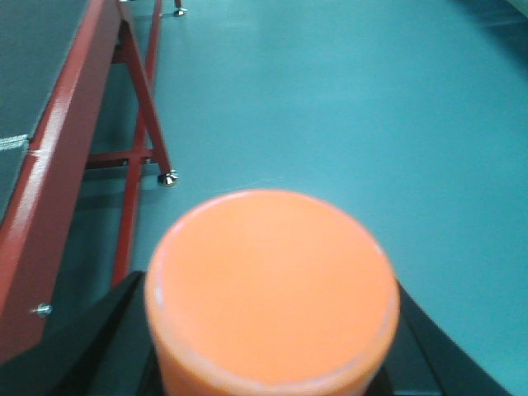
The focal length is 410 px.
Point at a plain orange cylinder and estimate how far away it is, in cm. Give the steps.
Pixel: (272, 281)
Opposite edges: (144, 292), (398, 292)
Size in pixels = 398 - 144 = 254 px
Real size ≈ 5.3 cm
Depth = focal length * real size / size in pixels = 410 * 5.3 / 254 = 8.6 cm
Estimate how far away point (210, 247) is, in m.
0.091
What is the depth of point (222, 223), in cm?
9.6
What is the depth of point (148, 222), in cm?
141.2
